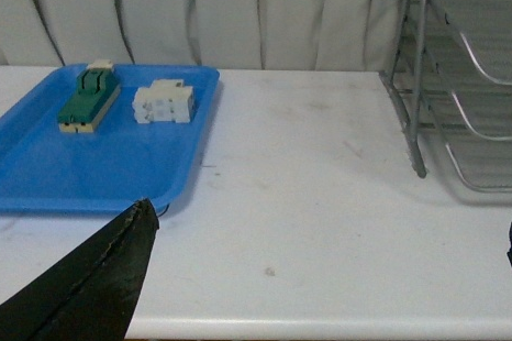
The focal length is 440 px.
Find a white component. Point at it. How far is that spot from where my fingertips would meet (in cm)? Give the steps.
Where the fingertips would meet: pixel (324, 205), depth ≈ 10.2 cm
White component: pixel (164, 102), depth ≈ 60.3 cm
Ahead = object depth − fingertip depth = 60.3 − 10.2 = 50.1 cm
Right of the fingertips ≈ -17.7 cm
Down from the fingertips ≈ -3.6 cm
Distance = √(ahead² + right² + down²) = √(50.1² + (-17.7)² + (-3.6)²) = 53.3 cm
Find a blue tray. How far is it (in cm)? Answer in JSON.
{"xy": [67, 157], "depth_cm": 54.3}
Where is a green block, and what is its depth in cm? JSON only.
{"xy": [87, 100], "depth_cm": 60.7}
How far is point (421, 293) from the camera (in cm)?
38.4
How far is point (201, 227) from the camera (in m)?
0.45
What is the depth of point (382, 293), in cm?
38.3
